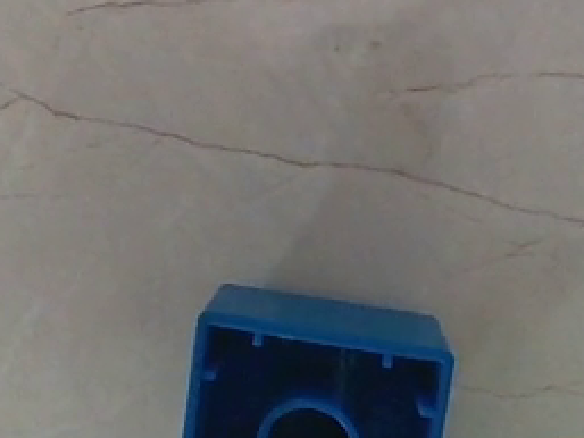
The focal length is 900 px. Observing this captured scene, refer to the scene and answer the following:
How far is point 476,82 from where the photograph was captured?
129mm

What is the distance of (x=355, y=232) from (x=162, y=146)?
0.031 m

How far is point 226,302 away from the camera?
0.122m

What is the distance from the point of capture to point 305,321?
0.382ft

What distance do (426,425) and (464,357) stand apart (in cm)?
2.2

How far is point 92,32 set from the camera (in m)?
0.131

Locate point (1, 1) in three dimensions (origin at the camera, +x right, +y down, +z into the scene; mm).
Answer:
(-45, -33, 132)

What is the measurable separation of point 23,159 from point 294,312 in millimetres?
49

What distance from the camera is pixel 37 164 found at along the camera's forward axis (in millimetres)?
135

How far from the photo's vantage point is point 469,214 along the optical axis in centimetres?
13.1

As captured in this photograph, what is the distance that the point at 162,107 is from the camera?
13.2cm

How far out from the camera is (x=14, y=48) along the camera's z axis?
0.434ft

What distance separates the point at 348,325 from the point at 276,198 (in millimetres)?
25

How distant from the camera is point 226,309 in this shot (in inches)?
4.59

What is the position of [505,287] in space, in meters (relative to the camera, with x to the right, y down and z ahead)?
(0.030, 0.010, 0.132)

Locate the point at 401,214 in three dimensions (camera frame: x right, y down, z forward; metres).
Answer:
(0.016, -0.001, 0.132)

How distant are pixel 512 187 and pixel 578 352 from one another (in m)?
0.026

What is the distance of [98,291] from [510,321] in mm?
61
